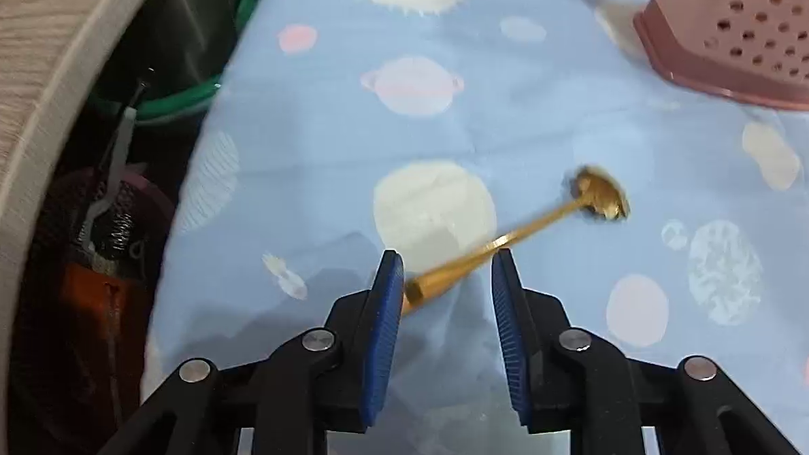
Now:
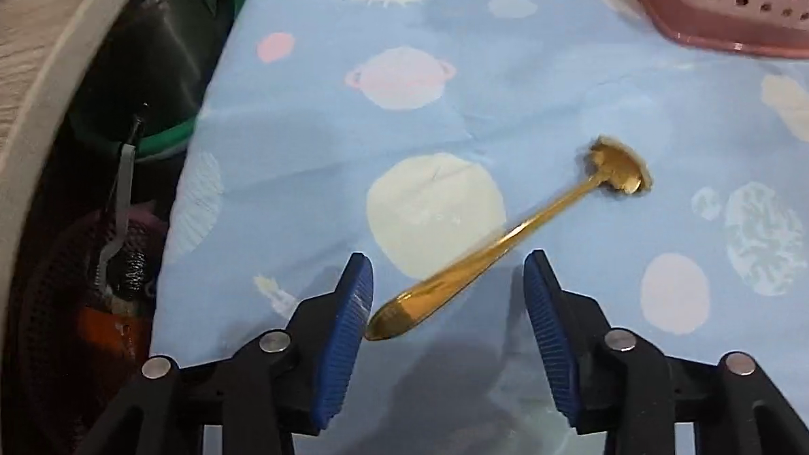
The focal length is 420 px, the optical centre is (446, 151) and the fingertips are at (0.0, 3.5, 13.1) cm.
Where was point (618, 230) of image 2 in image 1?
[594, 250]
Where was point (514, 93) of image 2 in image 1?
[515, 112]
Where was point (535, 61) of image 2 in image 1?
[538, 84]
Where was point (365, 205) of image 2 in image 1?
[371, 202]
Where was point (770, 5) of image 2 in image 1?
[762, 58]
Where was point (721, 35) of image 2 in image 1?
[712, 81]
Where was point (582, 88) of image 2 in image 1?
[578, 116]
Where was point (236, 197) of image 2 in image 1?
[249, 178]
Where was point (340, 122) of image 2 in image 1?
[353, 121]
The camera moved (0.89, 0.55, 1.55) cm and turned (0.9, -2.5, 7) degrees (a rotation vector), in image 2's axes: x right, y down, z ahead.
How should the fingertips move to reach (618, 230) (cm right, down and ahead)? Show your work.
Match in image 1: (594, 250)
Lens distortion: small
With the camera's turn undone = (594, 250) rotated by (-0.9, 2.5, -7) degrees = (627, 238)
Disparity in x = 627 − 618 = 9 px, too small to triangulate
Estimated depth ≈ 13.8 cm
Right of the camera ≈ 6.1 cm
Down from the camera ≈ 2.8 cm
Offset = (right, down, depth) − fingertips = (6.1, 2.8, 13.8) − (0.0, 3.5, 13.1) = (6.1, -0.7, 0.7) cm
If I closed now, would that point be between the fingertips? no
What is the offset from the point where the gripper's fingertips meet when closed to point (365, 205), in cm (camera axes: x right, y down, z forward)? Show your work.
Match in image 1: (371, 202)
Lens distortion: small
With the camera's turn undone = (371, 202) rotated by (-0.9, 2.5, -7) degrees = (397, 216)
Disparity in x = 397 − 365 = 32 px
Pixels from centre = 397 − 446 = -49 px
Depth = (focal length × move right − pixels from centre × move ahead) ÷ disparity = (420 × 0.89 − (-49) × 1.55) ÷ 32 = (373.8 − (-75.95)) ÷ 32 = 449.75 ÷ 32 = 14.1 cm
Right of the camera = (x − centre x) × depth ÷ focal length = (365 − 446) × 14.1 ÷ 420 = -2.7 cm
Down from the camera = (y − centre y) × depth ÷ focal length = (205 − 151) × 14.1 ÷ 420 = 1.8 cm
Offset = (right, down, depth) − fingertips = (-2.7, 1.8, 14.1) − (0.0, 3.5, 13.1) = (-2.7, -1.7, 1.0) cm
If I closed now, would that point be between the fingertips? maybe
